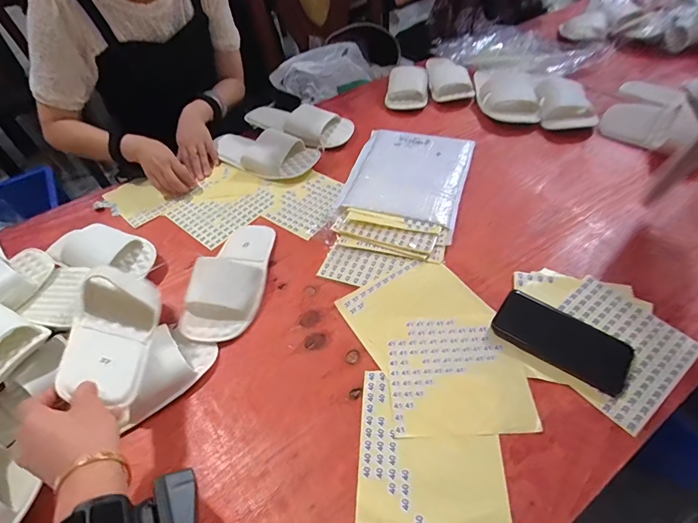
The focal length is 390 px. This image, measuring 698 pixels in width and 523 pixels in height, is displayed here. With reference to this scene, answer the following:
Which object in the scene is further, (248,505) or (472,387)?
(472,387)

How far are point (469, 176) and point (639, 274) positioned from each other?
328 mm

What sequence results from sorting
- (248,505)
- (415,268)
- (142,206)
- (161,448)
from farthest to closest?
(142,206), (415,268), (161,448), (248,505)

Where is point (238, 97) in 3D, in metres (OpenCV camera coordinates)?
(-0.285, -0.423, 1.009)

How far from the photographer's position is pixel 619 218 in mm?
651

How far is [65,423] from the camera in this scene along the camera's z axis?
330 mm

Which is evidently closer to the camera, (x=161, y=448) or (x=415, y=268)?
(x=161, y=448)

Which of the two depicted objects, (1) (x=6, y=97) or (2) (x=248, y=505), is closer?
(2) (x=248, y=505)

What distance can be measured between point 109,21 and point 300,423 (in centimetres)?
84.0

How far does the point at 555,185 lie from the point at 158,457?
75.4 cm

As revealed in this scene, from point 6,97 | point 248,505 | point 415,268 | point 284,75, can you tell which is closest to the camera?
point 248,505

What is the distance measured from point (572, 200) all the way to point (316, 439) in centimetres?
59.0

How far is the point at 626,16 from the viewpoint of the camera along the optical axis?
101.8 centimetres

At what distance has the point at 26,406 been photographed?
34.4 centimetres

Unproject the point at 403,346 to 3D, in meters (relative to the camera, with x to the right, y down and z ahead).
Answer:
(0.074, 0.115, 0.532)

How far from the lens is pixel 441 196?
703 millimetres

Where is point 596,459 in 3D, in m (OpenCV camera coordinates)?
(0.267, 0.214, 0.425)

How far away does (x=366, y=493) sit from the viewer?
420 millimetres

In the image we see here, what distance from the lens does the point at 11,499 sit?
1.310 ft

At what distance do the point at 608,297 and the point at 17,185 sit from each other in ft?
4.586

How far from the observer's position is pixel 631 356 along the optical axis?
0.494 m

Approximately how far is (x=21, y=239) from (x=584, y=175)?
1055 mm

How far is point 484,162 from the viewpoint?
30.70 inches
